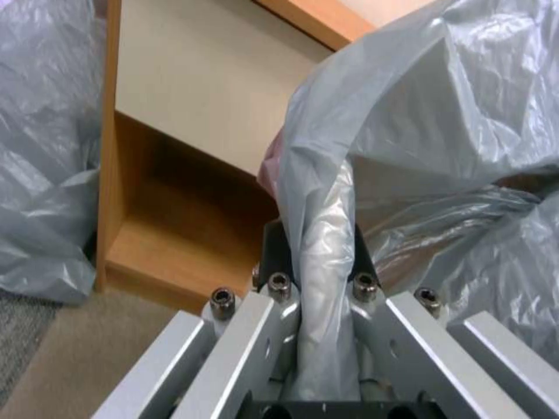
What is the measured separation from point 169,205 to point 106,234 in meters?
0.157

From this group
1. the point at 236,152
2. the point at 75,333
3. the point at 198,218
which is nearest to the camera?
the point at 236,152

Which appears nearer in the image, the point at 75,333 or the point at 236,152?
the point at 236,152

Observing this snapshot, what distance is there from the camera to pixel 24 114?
37.1 centimetres

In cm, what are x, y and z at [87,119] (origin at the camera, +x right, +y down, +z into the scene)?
(-28.8, -10.0, 41.9)

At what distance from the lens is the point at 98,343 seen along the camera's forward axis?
43.8 cm

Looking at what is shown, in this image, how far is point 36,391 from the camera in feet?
1.238

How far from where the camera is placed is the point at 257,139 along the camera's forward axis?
0.353 metres

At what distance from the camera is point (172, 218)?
562 mm

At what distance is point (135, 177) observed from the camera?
50.7 centimetres

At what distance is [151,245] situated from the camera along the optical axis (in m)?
0.502

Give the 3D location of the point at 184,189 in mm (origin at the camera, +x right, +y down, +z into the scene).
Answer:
(-211, -33, 626)

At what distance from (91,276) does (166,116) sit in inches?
9.46

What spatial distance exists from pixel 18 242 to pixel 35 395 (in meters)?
0.156

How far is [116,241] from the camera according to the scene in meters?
0.475

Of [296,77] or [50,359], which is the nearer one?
[296,77]

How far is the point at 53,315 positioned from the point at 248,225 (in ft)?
1.186

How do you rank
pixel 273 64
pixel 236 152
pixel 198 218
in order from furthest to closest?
1. pixel 198 218
2. pixel 236 152
3. pixel 273 64

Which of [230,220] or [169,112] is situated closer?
[169,112]

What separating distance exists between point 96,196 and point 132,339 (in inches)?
7.11

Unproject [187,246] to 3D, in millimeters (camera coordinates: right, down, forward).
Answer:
(-176, 53, 538)

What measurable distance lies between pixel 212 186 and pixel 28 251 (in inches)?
13.81

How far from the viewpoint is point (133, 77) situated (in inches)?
12.53
